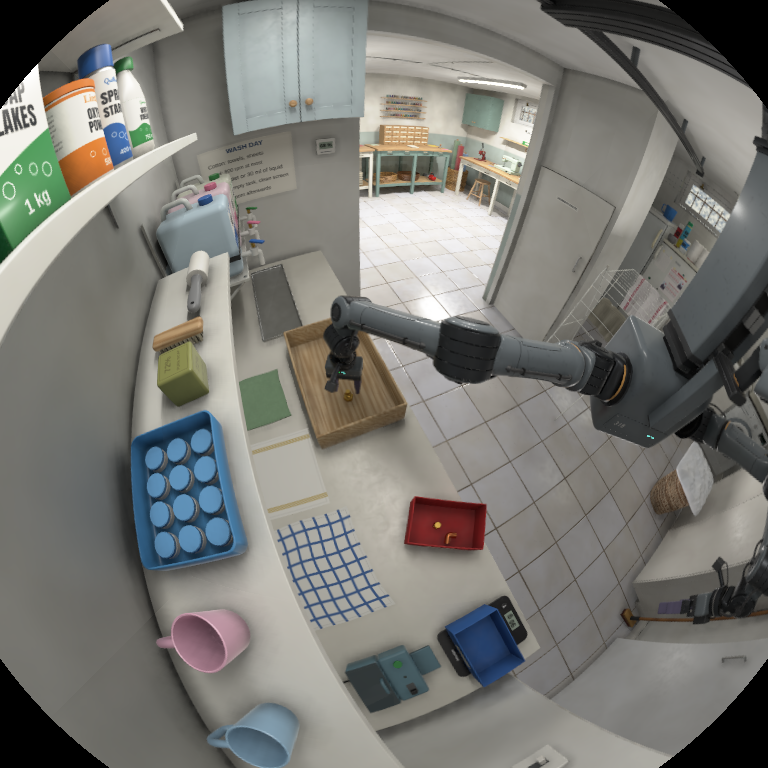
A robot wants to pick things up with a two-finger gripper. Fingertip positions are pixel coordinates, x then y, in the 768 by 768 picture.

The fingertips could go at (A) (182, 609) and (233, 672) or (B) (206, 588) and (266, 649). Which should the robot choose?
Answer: A

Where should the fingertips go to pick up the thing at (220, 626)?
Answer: [[180, 612], [237, 672]]

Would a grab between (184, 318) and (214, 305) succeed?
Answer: No

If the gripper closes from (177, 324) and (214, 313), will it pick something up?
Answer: No

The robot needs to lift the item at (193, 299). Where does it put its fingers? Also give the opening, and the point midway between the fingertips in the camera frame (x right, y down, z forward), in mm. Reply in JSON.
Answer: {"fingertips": [[184, 287], [211, 275]], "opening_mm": 71, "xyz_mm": [-419, -231, 517]}

